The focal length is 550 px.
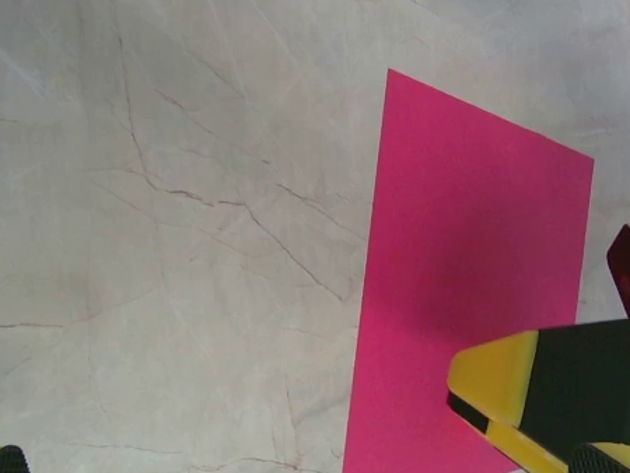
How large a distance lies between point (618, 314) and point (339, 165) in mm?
279

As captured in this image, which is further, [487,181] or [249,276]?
[487,181]

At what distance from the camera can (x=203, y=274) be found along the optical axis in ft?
0.592

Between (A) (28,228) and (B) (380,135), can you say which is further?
(B) (380,135)

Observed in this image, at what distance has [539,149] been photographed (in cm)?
31.1

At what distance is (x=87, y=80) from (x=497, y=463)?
0.909 ft

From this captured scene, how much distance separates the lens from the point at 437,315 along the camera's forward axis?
260mm

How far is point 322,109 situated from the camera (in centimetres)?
21.0

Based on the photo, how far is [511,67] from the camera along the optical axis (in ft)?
0.951

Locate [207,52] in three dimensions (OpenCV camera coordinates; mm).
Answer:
(-35, -59, 179)

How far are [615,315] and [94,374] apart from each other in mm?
357

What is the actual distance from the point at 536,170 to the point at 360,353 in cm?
15.7

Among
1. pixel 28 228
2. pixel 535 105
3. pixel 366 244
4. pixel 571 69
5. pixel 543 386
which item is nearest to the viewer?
pixel 28 228

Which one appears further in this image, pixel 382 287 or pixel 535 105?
pixel 535 105

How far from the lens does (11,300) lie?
14.3 cm

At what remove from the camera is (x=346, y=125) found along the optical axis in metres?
0.219

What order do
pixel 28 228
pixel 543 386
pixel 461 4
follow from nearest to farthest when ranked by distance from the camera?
pixel 28 228 < pixel 543 386 < pixel 461 4

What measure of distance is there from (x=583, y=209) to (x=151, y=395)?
0.289m

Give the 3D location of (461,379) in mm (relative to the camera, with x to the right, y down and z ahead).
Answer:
(57, 56, 212)

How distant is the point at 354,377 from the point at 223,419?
0.207ft

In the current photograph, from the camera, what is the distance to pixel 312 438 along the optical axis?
8.39 inches

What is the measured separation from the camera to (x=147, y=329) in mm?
168

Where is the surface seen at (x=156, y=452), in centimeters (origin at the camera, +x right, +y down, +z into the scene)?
(-5.1, 7.0, 17.1)
